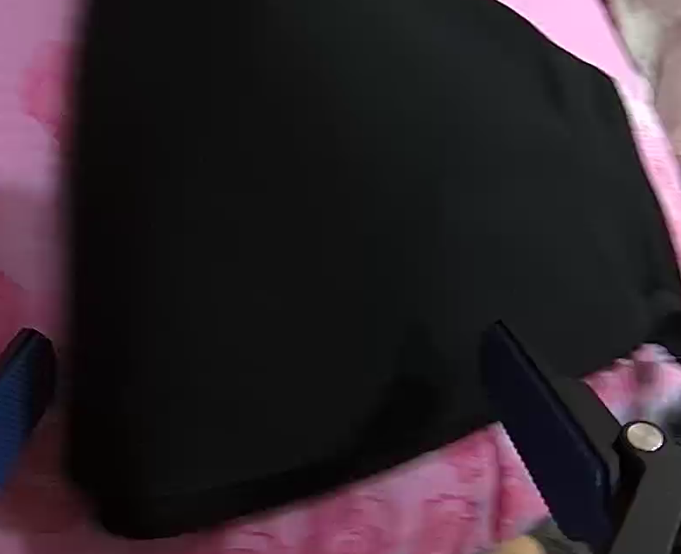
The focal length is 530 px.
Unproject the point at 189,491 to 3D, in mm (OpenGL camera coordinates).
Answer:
(-30, -47, -104)

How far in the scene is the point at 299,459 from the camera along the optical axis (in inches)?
4.74

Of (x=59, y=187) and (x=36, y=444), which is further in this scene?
(x=59, y=187)

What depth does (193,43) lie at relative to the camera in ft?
0.408

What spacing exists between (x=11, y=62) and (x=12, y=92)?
1.1cm

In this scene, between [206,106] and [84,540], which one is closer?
[84,540]

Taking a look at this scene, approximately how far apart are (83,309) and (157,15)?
0.080 m

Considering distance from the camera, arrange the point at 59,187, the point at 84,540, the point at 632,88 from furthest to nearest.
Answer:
1. the point at 632,88
2. the point at 59,187
3. the point at 84,540

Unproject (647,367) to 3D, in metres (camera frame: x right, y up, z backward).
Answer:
(0.216, -0.073, -0.325)

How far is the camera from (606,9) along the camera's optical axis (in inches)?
24.89

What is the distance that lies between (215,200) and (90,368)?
48mm

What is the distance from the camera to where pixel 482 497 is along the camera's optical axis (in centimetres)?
17.7

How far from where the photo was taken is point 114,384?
0.336 ft

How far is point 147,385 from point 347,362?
0.163 ft

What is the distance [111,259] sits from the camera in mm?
109

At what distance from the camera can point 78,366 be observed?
105 mm

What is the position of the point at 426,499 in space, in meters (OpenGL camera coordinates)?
(0.029, -0.073, -0.161)

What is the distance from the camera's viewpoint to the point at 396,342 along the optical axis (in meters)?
0.142

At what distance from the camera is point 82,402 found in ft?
0.337

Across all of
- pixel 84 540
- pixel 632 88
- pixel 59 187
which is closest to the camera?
pixel 84 540

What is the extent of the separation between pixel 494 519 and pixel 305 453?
10.0 cm

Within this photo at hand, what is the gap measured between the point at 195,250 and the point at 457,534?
0.427ft
